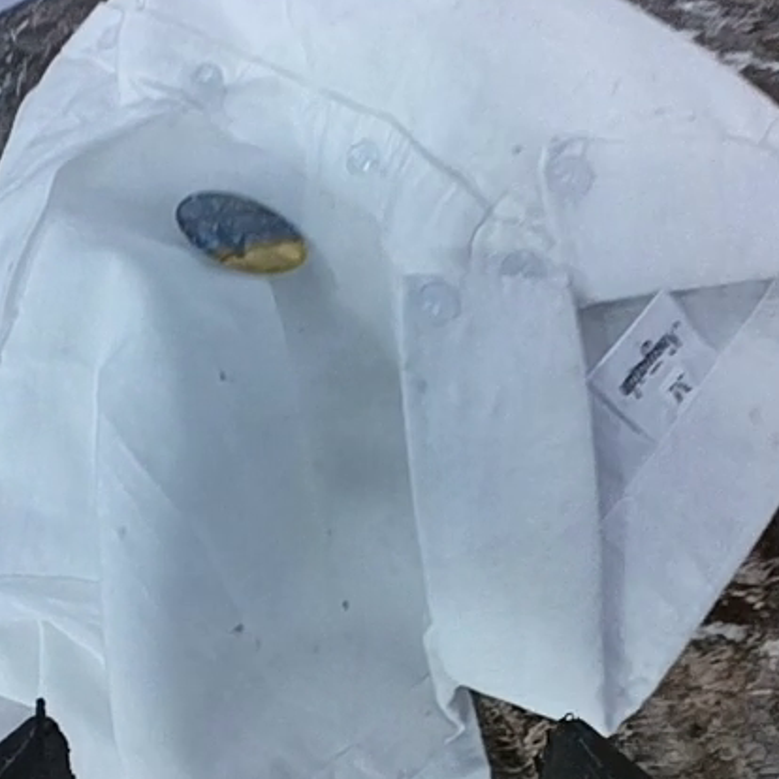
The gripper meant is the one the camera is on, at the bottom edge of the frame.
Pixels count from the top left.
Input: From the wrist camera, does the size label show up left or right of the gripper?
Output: Right.
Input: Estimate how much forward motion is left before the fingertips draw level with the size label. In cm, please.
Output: Approximately 7.8 cm.
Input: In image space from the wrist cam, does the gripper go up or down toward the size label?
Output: Up.
